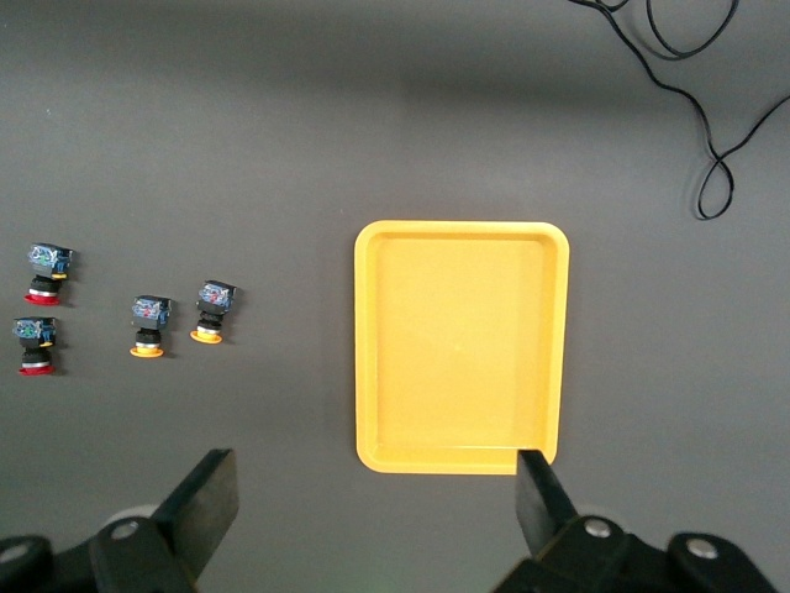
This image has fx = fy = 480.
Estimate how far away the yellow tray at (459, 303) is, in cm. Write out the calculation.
Actual span: about 33.0 cm
Edges: (459, 472), (462, 222)
Apparent span = sqrt((462 - 459)^2 + (472 - 222)^2) = 250 px
Distance from the camera = focal length * actual span / apparent span = 480 * 33.0 / 250 = 63.4 cm
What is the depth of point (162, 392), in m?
0.665
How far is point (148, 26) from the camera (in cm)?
59.1
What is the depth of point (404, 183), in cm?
60.9
